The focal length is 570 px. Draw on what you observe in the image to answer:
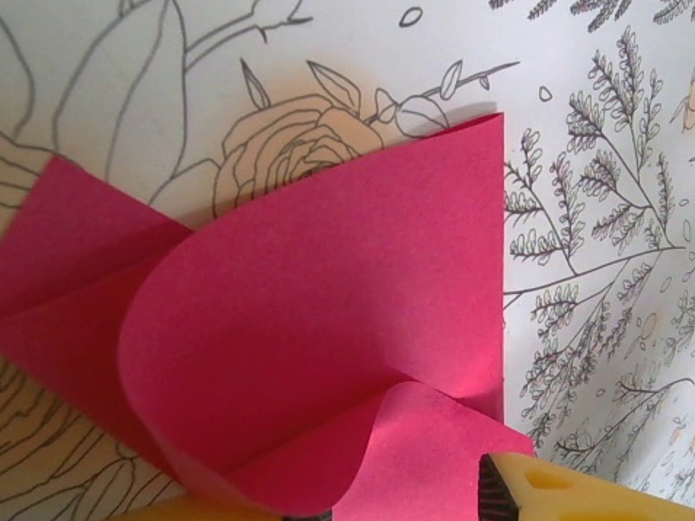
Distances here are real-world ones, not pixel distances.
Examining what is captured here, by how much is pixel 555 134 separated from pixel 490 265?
29 mm

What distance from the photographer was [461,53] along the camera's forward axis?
0.279ft

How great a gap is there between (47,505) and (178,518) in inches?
0.58

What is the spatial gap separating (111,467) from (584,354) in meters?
0.118

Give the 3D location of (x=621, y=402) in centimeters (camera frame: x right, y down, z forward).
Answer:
(8.7, 4.5, 17.4)

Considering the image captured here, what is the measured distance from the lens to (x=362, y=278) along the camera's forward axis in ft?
0.277

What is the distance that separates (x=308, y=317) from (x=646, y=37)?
0.096m

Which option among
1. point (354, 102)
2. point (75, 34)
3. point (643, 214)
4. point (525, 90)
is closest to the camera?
point (75, 34)

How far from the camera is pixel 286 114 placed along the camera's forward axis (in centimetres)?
7.0

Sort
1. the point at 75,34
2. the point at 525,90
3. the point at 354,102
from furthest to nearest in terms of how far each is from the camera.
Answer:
the point at 525,90, the point at 354,102, the point at 75,34

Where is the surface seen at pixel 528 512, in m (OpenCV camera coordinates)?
(0.022, 0.031, 0.067)

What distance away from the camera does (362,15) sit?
0.073 m

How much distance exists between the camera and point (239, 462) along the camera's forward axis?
0.264ft

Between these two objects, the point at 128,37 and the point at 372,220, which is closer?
the point at 128,37

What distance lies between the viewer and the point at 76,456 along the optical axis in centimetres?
6.7

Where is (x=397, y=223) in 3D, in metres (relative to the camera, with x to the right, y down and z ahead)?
(0.008, -0.006, 0.086)

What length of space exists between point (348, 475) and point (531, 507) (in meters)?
0.026

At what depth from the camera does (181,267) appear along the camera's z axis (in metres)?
0.067

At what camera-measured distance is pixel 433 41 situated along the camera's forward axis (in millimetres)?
81

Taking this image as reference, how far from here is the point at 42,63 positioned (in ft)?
0.175

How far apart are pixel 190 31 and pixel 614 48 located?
3.46 inches

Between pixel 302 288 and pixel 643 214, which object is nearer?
pixel 302 288
